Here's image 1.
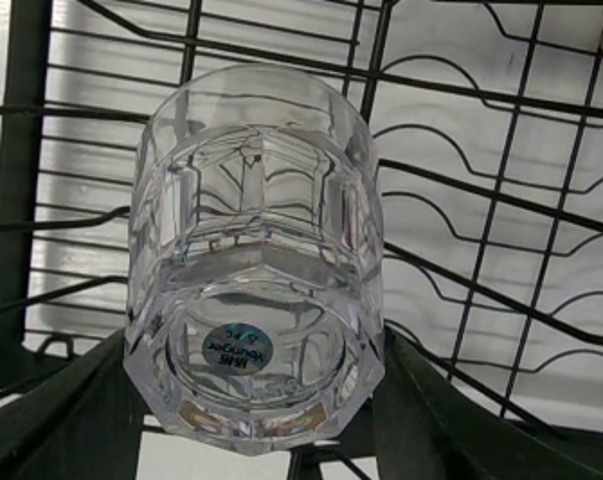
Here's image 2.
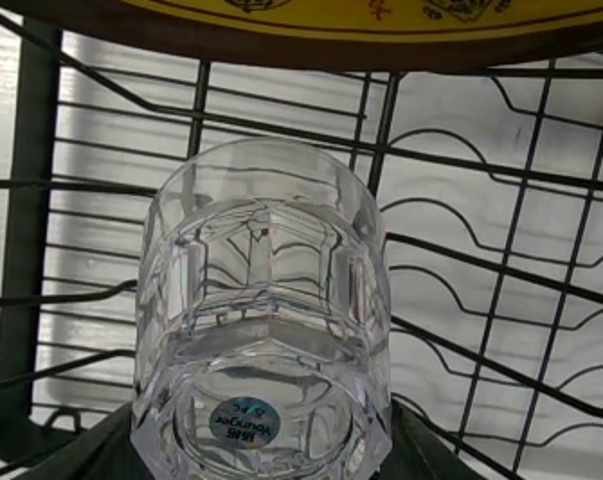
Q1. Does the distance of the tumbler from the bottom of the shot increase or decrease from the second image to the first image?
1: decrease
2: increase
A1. 2: increase

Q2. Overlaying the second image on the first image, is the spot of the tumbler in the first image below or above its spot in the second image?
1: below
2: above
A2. 2: above

